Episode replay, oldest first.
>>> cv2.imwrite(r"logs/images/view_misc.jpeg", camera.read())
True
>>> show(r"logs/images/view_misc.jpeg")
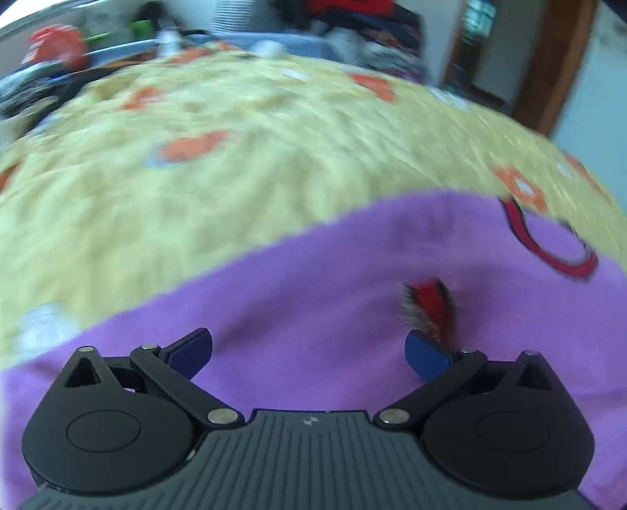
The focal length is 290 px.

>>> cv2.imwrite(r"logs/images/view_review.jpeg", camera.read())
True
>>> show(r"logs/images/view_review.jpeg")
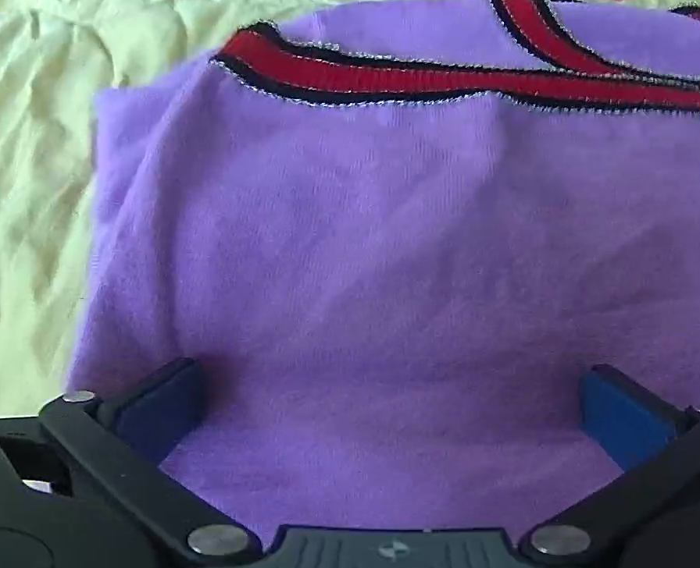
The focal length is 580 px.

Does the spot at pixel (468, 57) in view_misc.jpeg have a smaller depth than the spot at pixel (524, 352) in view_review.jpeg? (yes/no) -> No
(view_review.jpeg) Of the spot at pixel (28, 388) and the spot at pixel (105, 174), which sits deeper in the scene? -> The spot at pixel (105, 174)
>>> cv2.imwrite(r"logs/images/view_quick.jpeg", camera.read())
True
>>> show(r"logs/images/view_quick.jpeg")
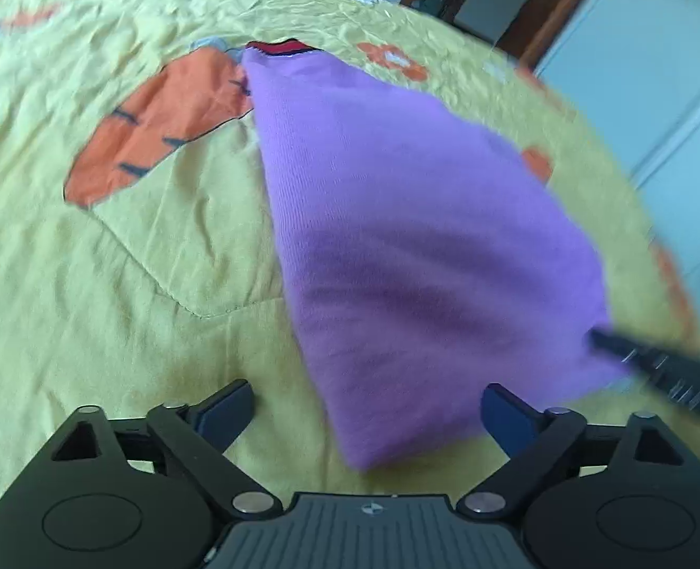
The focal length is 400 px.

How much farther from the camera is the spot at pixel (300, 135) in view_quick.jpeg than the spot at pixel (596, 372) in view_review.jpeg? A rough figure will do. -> 8 cm
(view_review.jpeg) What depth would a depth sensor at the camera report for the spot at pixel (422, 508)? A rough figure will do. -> 13 cm
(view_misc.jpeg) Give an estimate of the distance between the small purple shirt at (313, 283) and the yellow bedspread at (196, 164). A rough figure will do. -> 17 cm
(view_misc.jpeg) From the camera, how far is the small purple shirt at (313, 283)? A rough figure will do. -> 19 cm
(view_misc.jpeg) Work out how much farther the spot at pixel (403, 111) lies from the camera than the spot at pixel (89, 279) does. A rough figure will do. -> 24 cm
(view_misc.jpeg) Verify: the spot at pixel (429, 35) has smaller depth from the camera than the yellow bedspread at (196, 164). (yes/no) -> No
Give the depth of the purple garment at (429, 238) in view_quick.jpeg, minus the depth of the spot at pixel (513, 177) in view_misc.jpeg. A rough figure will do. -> -13 cm
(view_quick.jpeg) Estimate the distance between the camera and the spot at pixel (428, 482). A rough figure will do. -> 15 cm
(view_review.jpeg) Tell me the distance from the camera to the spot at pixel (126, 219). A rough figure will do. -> 18 cm
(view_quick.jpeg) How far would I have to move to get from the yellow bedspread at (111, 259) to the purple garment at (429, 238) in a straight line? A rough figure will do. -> 16 cm
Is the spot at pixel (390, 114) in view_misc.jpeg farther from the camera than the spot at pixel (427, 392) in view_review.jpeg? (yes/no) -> Yes
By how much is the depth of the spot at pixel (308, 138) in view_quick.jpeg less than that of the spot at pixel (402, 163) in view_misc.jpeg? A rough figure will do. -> 9 cm
